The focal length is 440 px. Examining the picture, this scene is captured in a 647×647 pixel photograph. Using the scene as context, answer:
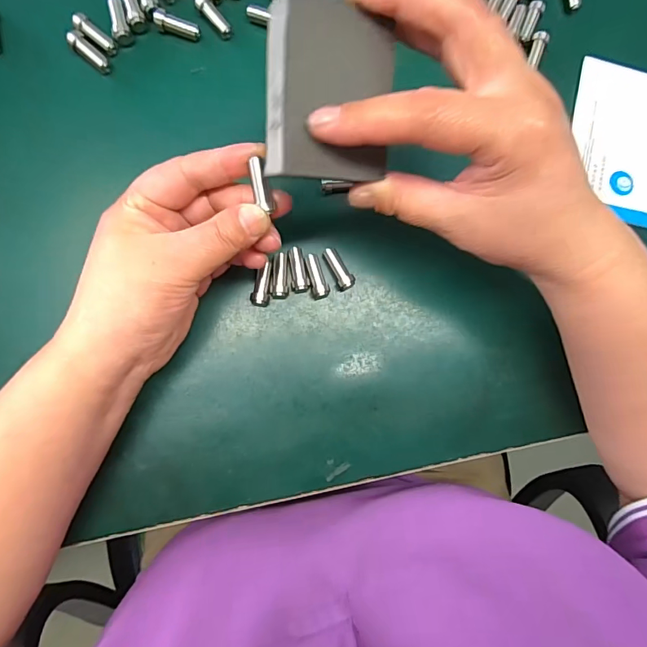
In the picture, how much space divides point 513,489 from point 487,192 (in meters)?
0.482

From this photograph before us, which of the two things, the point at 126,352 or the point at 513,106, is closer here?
the point at 513,106

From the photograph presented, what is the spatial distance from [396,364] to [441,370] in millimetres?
29

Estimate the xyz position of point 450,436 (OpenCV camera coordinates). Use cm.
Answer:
(7.9, 7.1, 27.3)

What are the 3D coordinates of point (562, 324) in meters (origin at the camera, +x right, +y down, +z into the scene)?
(0.126, 0.001, 0.231)

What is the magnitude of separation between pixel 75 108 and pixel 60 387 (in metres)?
0.179

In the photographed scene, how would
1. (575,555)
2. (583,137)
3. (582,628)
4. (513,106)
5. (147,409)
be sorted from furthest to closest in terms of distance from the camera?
1. (583,137)
2. (147,409)
3. (575,555)
4. (582,628)
5. (513,106)

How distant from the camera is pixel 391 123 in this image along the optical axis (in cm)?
16.4

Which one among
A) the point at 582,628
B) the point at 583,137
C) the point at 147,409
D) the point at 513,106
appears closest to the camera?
the point at 513,106

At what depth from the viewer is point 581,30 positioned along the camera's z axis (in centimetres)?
30.0

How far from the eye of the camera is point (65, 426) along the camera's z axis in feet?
0.653

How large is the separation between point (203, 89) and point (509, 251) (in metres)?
0.210

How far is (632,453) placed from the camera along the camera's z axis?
0.255 metres

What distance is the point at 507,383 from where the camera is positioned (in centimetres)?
27.8

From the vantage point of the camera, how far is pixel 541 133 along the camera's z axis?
165 mm

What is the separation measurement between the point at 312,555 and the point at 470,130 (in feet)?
0.665

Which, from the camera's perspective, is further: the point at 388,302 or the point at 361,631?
the point at 388,302

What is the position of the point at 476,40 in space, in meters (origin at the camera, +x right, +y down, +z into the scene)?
(0.058, -0.107, 0.166)

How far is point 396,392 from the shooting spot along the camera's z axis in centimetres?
27.1

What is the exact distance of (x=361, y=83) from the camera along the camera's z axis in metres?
0.181

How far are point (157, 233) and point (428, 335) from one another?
0.168 meters

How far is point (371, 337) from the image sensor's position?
27.2cm

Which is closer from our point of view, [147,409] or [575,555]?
[575,555]
